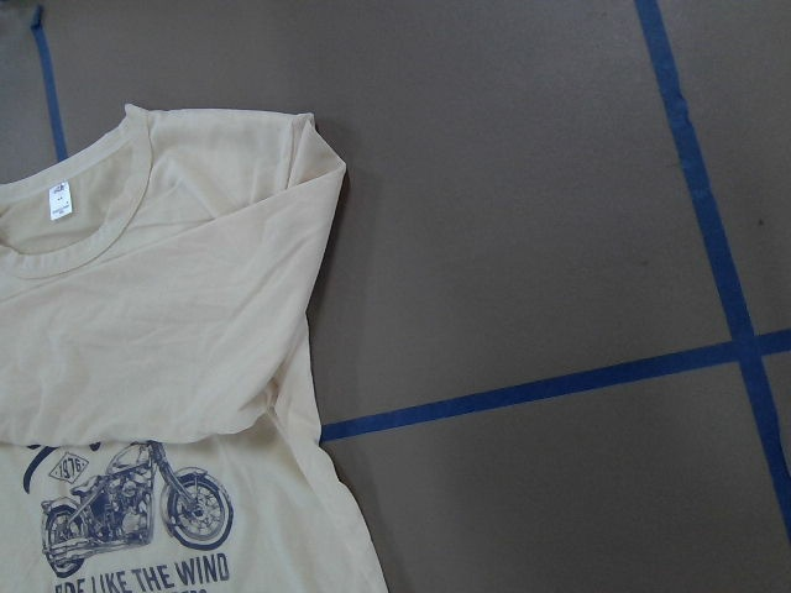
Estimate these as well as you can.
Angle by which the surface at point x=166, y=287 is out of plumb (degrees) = 86°
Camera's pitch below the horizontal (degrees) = 70°
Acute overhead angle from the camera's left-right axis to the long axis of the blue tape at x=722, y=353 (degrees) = 14°
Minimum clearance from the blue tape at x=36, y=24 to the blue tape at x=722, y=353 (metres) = 0.29 m
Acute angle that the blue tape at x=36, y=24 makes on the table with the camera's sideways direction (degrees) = 78°
